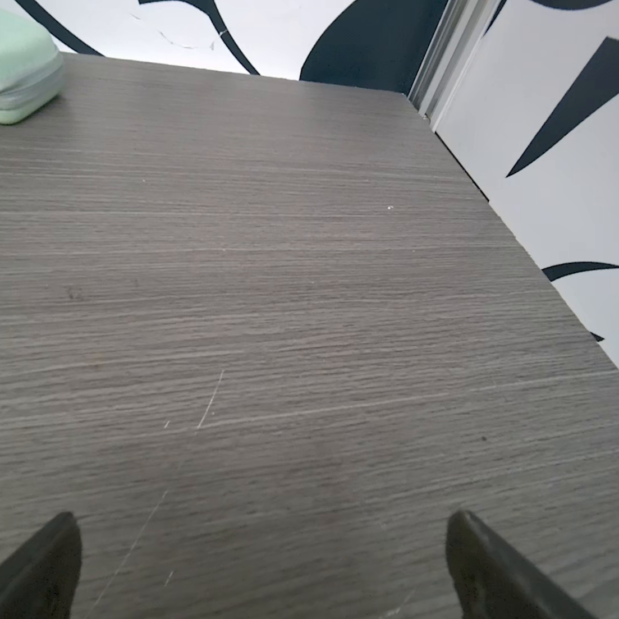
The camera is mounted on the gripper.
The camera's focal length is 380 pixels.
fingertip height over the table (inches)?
Approximately 1.8 inches.
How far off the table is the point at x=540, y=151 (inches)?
Approximately 1.1 inches.
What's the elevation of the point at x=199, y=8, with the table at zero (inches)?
Approximately 1.5 inches.
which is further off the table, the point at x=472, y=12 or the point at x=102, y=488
The point at x=472, y=12.
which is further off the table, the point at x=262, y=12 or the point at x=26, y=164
The point at x=262, y=12.
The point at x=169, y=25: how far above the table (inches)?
Approximately 0.8 inches.
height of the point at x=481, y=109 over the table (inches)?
Approximately 0.8 inches.
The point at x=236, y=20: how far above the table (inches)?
Approximately 1.3 inches.
